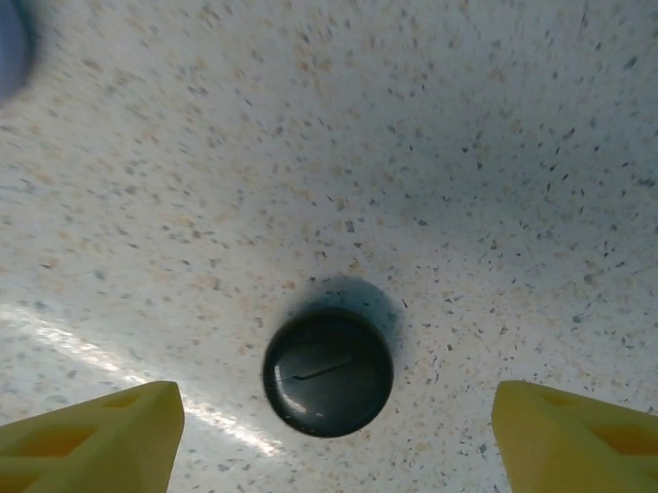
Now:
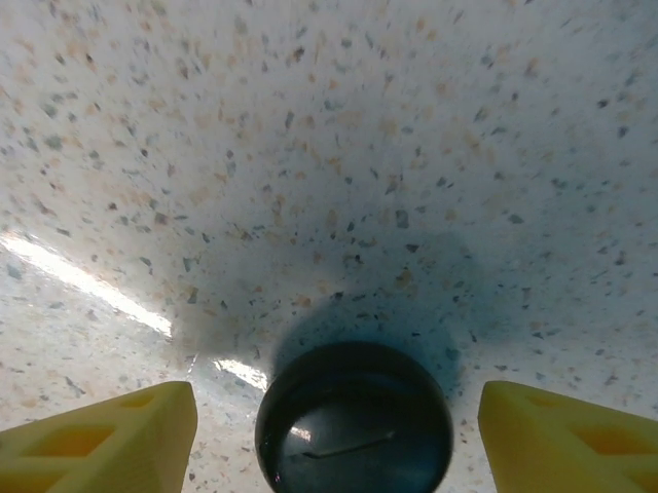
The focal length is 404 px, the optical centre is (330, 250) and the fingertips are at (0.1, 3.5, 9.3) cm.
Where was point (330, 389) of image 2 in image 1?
[309, 333]
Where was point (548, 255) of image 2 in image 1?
[447, 245]
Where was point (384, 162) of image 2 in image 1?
[335, 191]
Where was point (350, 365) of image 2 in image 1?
[320, 317]
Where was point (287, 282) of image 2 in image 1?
[278, 272]
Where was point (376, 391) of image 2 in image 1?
[338, 332]
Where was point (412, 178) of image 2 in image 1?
[354, 200]
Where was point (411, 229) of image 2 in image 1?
[356, 233]
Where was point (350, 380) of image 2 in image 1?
[321, 326]
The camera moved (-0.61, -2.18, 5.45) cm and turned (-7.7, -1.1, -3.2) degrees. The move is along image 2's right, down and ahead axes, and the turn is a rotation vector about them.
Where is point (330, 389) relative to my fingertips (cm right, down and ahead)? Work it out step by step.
Match in image 1: (309, 333)
Lens distortion: small
Without the rotation = (309, 333) rotated by (7.7, 1.1, 3.2) degrees = (314, 277)
Disparity in y = 277 - 389 = -112 px
Pixels from centre = 277 - 250 = 27 px
Depth = (focal length * move down - pixels from centre * move ahead) / disparity = (404 * (-2.18) - 27 * 5.45) / (-112) = (-880.72 - 147.15) / (-112) = -1027.87 / (-112) = 9.2 cm
Right of the camera = (x - centre x) * depth / focal length = (330 - 330) * 9.2 / 404 = 0.0 cm
Down from the camera = (y - centre y) * depth / focal length = (389 - 250) * 9.2 / 404 = 3.2 cm
From the fingertips = (right, down, depth) - fingertips = (0.0, 3.2, 9.2) - (0.1, 3.5, 9.3) = (-0.1, -0.3, -0.1) cm
Between the fingers? yes
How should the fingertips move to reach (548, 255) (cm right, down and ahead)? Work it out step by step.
Match in image 1: (447, 245)
Lens distortion: small
Without the rotation = (447, 245) rotated by (7.7, 1.1, 3.2) degrees = (458, 197)
Disparity in x = 458 - 548 = -90 px
Pixels from centre = 458 - 330 = 128 px
Depth = (focal length * move right - pixels from centre * move ahead) / disparity = (404 * (-0.61) - 128 * 5.45) / (-90) = (-246.44 - 697.6) / (-90) = -944.04 / (-90) = 10.5 cm
Right of the camera = (x - centre x) * depth / focal length = (548 - 330) * 10.5 / 404 = 5.7 cm
Down from the camera = (y - centre y) * depth / focal length = (255 - 250) * 10.5 / 404 = 0.1 cm
From the fingertips = (right, down, depth) - fingertips = (5.7, 0.1, 10.5) - (0.1, 3.5, 9.3) = (5.6, -3.4, 1.2) cm
Between the fingers? no
